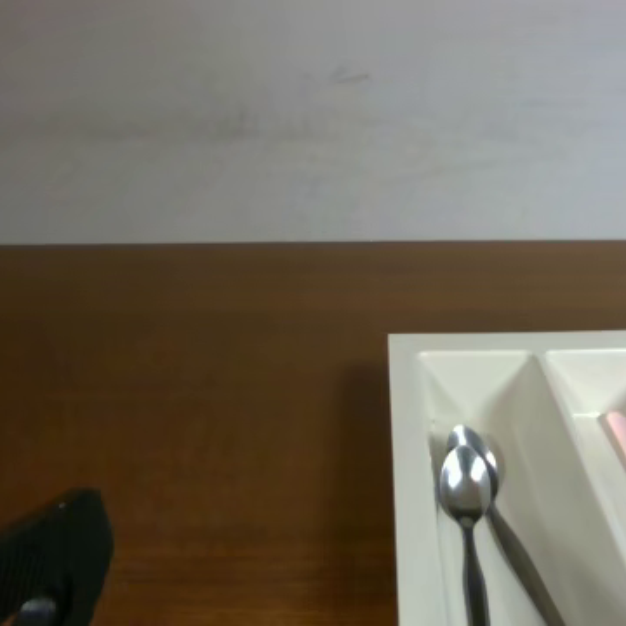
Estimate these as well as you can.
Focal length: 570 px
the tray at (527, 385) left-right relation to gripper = right
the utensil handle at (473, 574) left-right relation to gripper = right
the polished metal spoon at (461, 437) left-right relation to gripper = right
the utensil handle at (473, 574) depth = 266mm
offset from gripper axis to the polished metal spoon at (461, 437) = right: 45mm; down: 126mm
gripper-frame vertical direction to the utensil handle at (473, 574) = down
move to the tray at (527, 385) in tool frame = right: 89mm; down: 117mm; forward: 218mm
